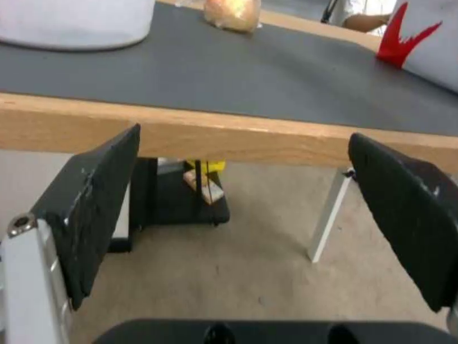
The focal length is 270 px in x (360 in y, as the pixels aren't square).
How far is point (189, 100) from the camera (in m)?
0.22
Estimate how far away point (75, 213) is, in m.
0.08
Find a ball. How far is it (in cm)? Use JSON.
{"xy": [233, 1], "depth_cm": 43.5}
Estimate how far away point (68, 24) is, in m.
0.22
